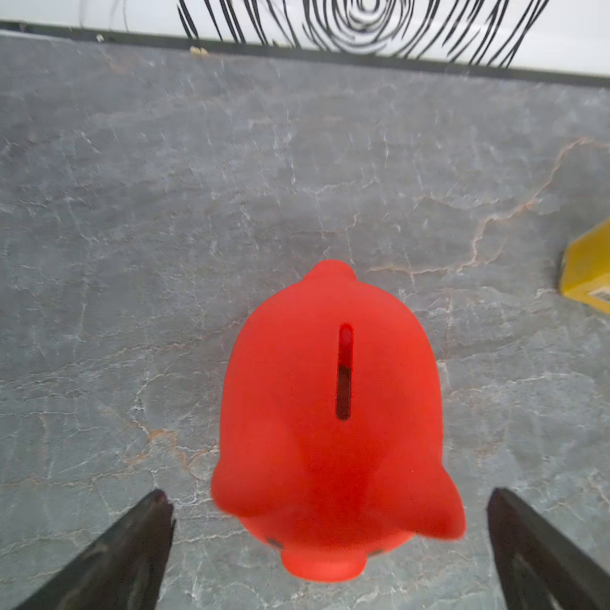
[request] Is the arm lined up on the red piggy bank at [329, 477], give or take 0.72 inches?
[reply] Yep
